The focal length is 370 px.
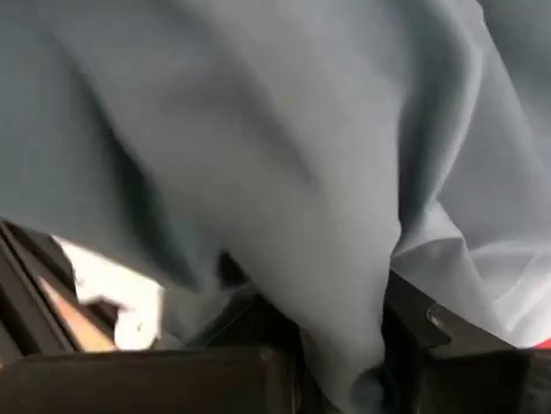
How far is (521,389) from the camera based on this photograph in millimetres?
34

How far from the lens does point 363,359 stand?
0.070 m

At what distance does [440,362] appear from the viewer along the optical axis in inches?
2.01

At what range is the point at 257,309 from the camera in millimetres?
72

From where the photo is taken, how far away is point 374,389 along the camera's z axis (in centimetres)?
7.4

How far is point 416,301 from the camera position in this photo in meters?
0.073

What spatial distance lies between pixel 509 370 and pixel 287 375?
25mm

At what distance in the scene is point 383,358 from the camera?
2.87 inches

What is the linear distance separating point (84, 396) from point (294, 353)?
0.031 meters

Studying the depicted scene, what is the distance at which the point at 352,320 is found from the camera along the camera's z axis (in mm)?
71

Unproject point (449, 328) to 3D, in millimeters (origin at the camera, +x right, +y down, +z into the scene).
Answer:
(30, 21, 62)

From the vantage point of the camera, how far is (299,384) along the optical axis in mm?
61

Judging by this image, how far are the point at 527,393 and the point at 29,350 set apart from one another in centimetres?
21.8

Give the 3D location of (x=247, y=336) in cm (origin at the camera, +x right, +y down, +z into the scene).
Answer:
(-0.5, 2.2, 6.2)

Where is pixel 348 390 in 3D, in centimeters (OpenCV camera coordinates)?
(1.4, 3.6, 7.2)
